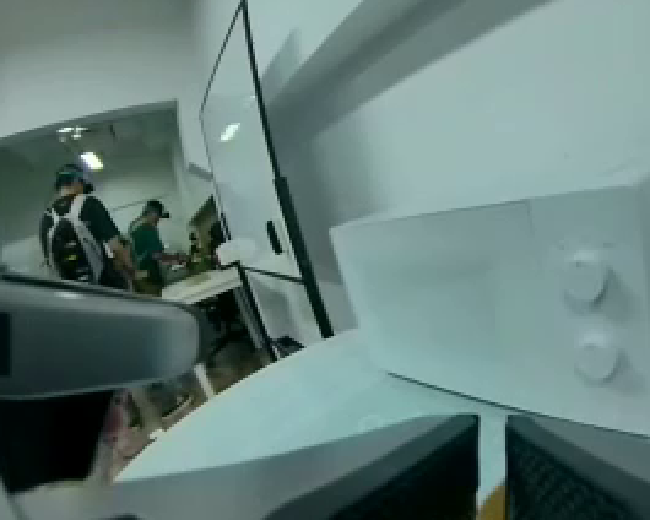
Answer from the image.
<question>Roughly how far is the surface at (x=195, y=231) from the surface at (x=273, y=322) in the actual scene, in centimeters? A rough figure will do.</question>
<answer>180</answer>
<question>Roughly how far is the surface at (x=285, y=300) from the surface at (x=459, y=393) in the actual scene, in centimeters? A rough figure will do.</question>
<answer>233</answer>
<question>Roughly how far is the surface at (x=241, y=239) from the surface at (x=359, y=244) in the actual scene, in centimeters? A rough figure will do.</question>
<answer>145</answer>
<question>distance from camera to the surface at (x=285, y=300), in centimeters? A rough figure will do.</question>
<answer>274</answer>
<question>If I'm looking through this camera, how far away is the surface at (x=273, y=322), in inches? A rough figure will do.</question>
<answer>126</answer>
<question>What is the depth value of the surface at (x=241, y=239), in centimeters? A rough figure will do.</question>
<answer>190</answer>
